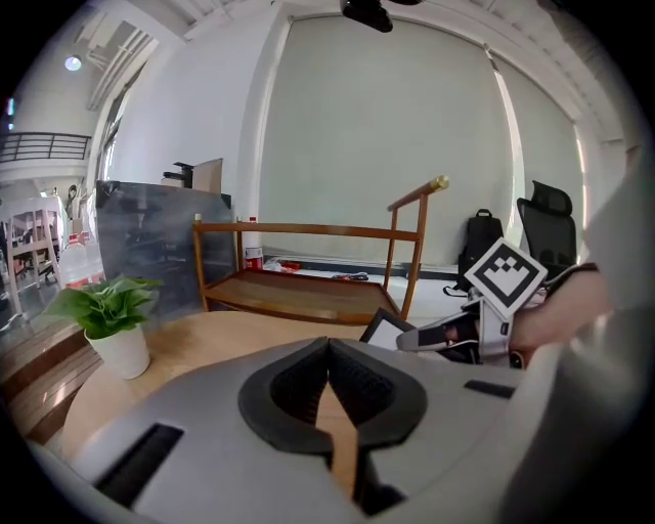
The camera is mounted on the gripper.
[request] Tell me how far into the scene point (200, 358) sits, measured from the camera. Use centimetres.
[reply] approx. 21.5 centimetres
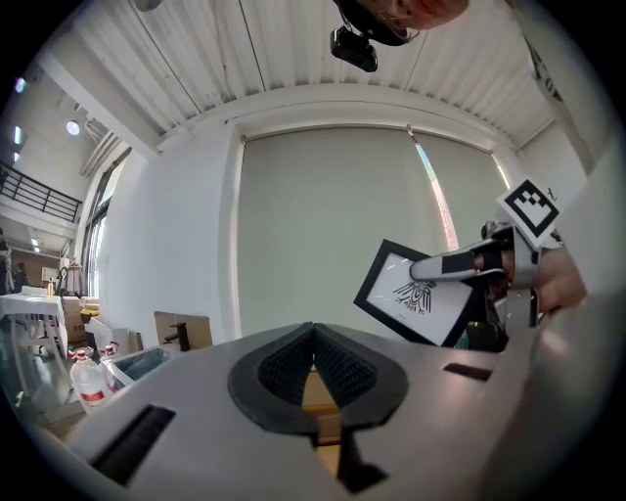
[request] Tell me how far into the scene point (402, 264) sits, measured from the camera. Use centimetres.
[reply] approx. 19.0 centimetres
